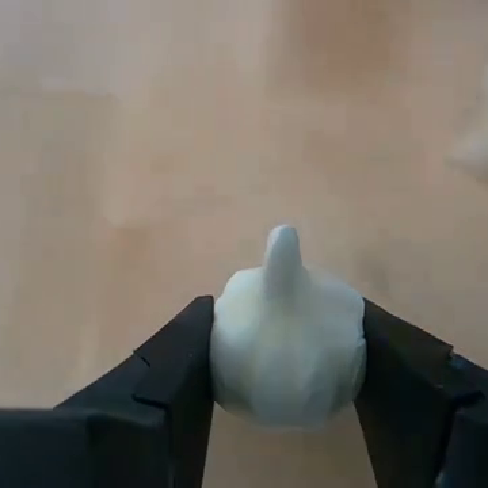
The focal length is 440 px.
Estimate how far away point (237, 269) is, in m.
0.118
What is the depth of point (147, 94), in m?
0.138
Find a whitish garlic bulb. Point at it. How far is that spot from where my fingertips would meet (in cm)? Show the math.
Where the fingertips would meet: at (281, 325), depth ≈ 11.0 cm
Whitish garlic bulb: at (288, 335), depth ≈ 8.3 cm
Ahead = object depth − fingertip depth = 8.3 − 11.0 = -2.7 cm
Right of the fingertips ≈ -0.1 cm
Down from the fingertips ≈ -0.3 cm
Total distance = √(ahead² + right² + down²) = √((-2.7)² + (-0.1)² + (-0.3)²) = 2.7 cm
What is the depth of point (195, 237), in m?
0.121
